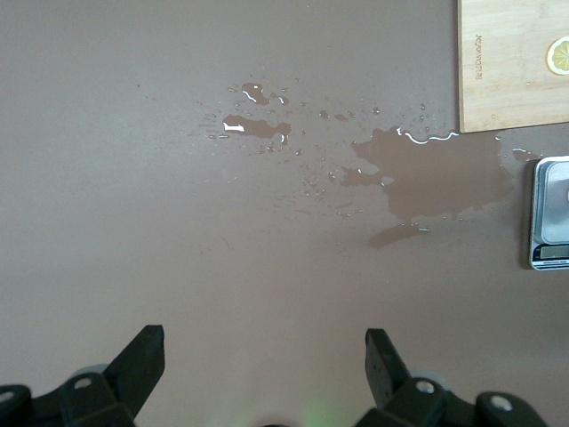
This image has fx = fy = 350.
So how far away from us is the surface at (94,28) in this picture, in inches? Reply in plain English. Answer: In this image, the depth of the surface at (94,28) is roughly 22.4 in.
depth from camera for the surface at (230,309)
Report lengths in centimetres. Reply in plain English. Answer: The camera sees the surface at (230,309) at a depth of 66.1 cm.
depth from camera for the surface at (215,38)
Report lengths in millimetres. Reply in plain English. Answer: The surface at (215,38) is at a depth of 572 mm.
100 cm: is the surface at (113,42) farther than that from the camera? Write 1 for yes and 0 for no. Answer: 0
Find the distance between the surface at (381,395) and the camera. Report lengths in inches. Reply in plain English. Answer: The surface at (381,395) sits 5.2 in from the camera.
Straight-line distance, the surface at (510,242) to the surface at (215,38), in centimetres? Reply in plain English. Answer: Straight-line distance, the surface at (510,242) to the surface at (215,38): 63.9 cm.
